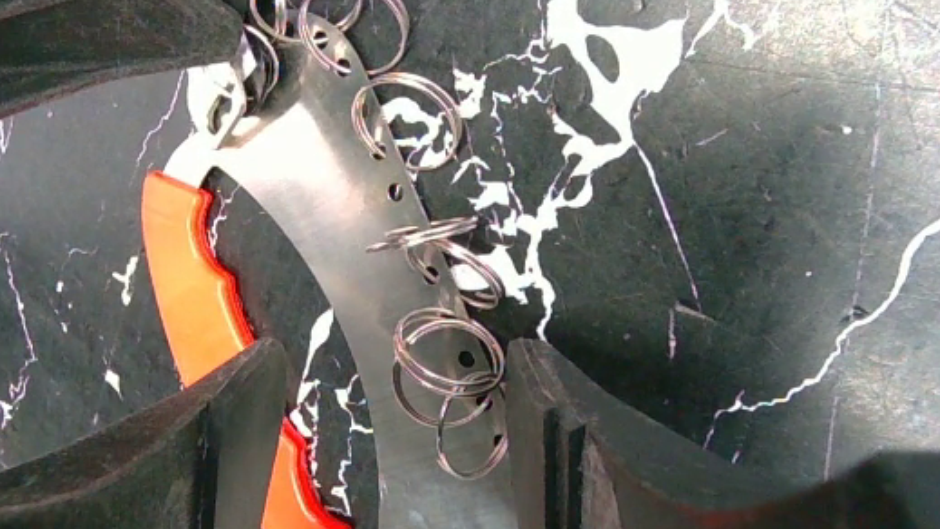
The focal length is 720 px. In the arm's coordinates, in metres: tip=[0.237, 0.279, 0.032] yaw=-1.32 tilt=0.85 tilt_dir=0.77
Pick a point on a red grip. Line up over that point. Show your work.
Red grip: at (192, 305)
Going straight down, the gripper lands at: (424, 337)
Error right in the image ≈ -0.069 m
Error up in the image ≈ 0.000 m
Image right, in the arm's axes = (cos(yaw), sin(yaw)) = (cos(-1.32), sin(-1.32)) = (0.248, -0.969)
Image up, in the arm's axes = (-sin(yaw), cos(yaw)) = (0.969, 0.248)
Move = error right × image right + error up × image up = -0.069 × (0.248, -0.969) + 0.000 × (0.969, 0.248) = (-0.017, 0.067) m
New position = tip + move = (0.237, 0.279) + (-0.017, 0.067) = (0.220, 0.346) m
Length of the move = √((-0.017)² + 0.067²) = 0.069 m
Already lined up (within 0.02 m)? 0.069 ≥ 0.02, so no
